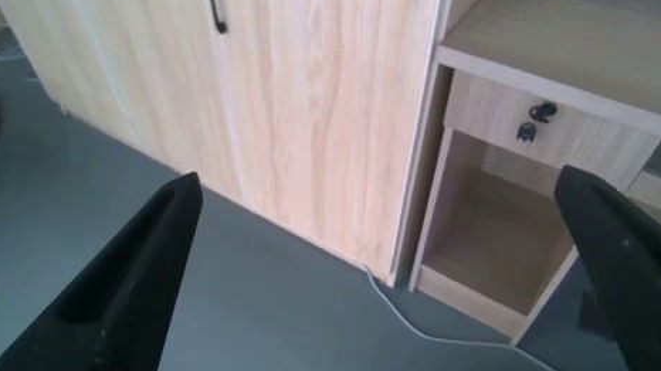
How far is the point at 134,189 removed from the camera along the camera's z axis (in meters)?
1.314

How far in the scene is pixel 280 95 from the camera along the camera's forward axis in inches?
34.55

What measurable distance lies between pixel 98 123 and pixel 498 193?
1.120 meters

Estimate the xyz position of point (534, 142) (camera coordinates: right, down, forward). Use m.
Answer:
(0.292, -0.061, 0.678)

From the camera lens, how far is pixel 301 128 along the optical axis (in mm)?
904

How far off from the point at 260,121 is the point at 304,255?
1.291 feet

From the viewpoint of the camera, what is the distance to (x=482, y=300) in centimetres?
101.0

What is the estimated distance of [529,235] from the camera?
108.9 cm

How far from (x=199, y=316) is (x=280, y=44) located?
0.650m

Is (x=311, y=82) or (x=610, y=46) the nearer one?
(x=610, y=46)

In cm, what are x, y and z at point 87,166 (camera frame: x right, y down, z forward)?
(-70.5, -5.4, 136.4)

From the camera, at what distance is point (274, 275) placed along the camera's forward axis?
3.778 ft

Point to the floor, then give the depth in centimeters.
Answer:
(277,353), 102.7 centimeters

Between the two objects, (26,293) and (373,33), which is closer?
(373,33)

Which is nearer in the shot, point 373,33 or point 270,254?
point 373,33

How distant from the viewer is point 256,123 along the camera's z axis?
0.966 m

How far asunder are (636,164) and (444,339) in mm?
583

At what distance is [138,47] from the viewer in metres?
1.024
